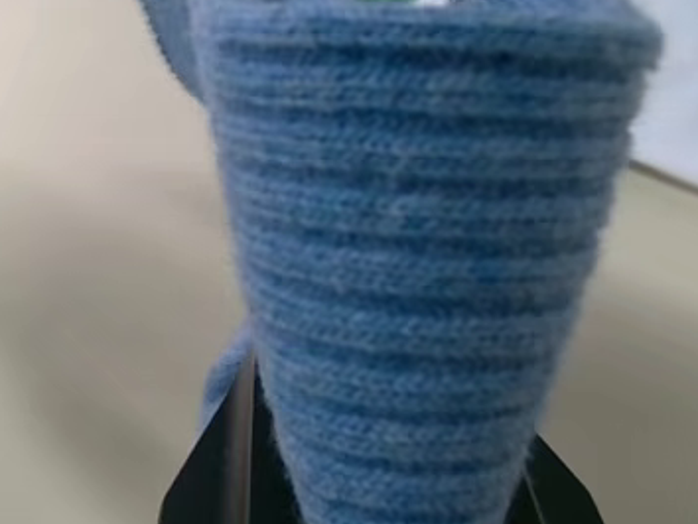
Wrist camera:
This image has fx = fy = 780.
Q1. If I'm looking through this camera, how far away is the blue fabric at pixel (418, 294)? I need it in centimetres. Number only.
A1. 5.4

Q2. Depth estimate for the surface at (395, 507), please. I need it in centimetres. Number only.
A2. 5.6

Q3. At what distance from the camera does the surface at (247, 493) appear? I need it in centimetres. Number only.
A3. 6.4

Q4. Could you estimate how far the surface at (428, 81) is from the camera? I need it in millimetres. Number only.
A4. 51

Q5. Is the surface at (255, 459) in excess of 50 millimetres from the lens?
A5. Yes

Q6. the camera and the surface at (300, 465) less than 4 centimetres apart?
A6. No

